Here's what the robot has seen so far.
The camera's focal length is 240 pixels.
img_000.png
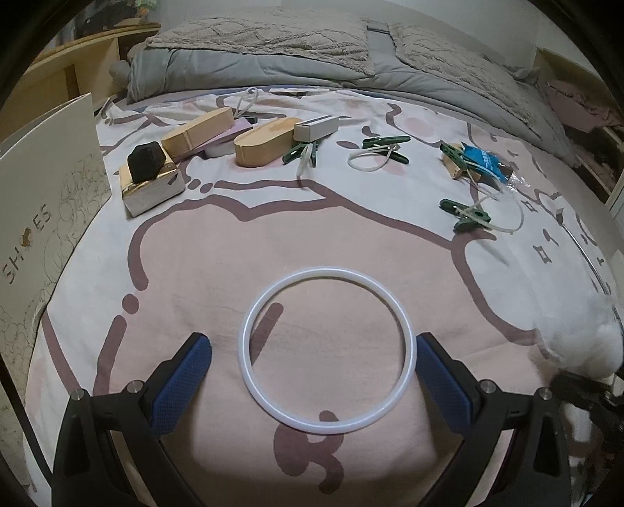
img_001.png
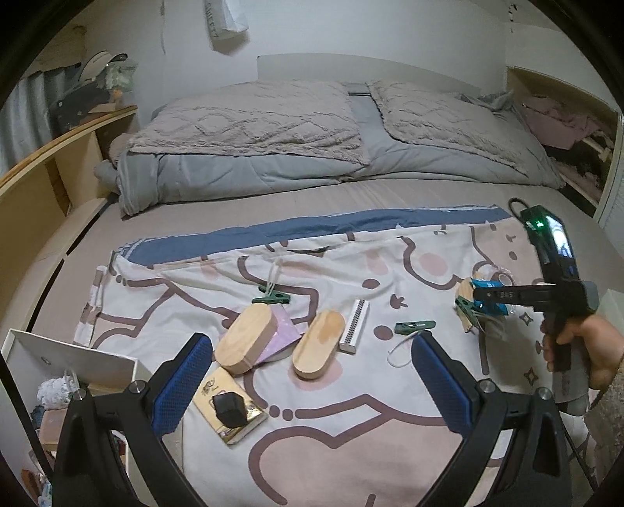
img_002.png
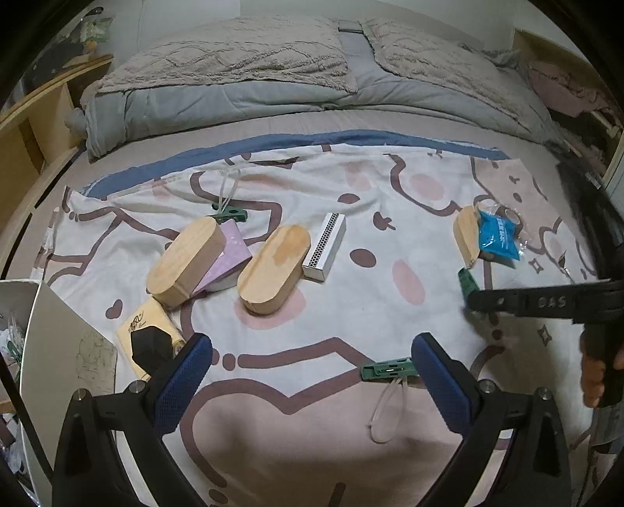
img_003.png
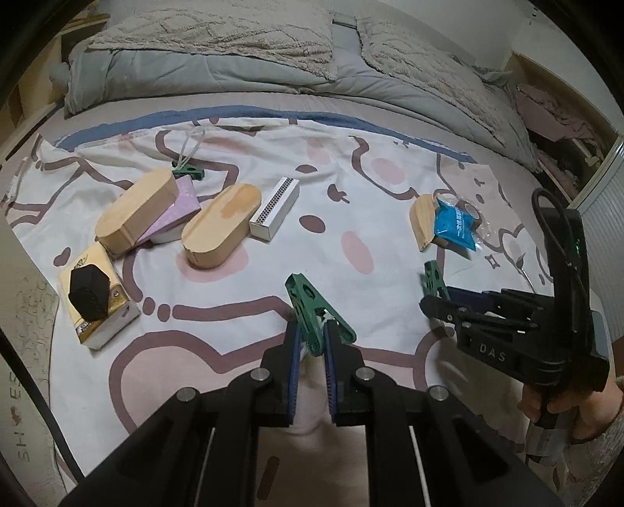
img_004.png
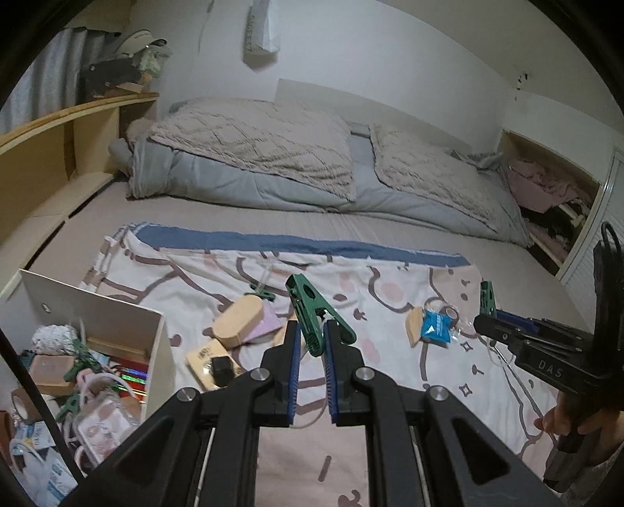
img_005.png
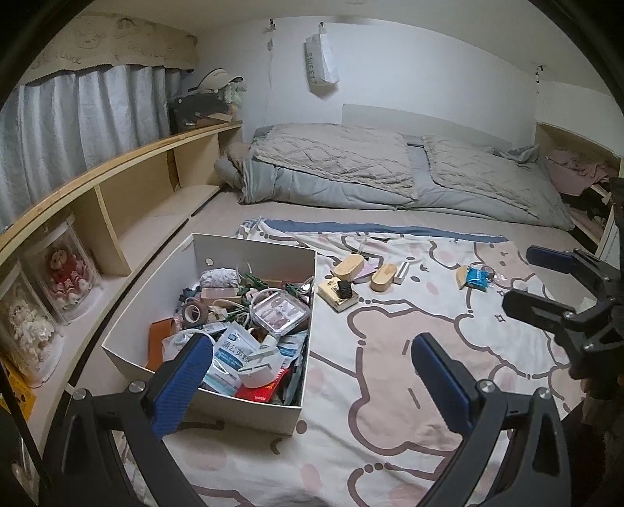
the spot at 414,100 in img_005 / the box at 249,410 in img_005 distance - 149.5 cm
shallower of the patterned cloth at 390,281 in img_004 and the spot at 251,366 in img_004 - the spot at 251,366 in img_004
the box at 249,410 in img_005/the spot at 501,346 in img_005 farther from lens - the spot at 501,346 in img_005
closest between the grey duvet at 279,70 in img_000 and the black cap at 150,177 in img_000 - the black cap
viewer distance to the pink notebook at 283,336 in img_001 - 27.5 cm
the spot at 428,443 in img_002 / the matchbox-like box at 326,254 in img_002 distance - 18.2 cm
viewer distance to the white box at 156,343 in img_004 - 18.1 cm
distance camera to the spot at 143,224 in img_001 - 50.4 cm
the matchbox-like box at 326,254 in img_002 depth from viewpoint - 20.9 cm
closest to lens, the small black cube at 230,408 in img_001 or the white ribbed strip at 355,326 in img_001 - the small black cube
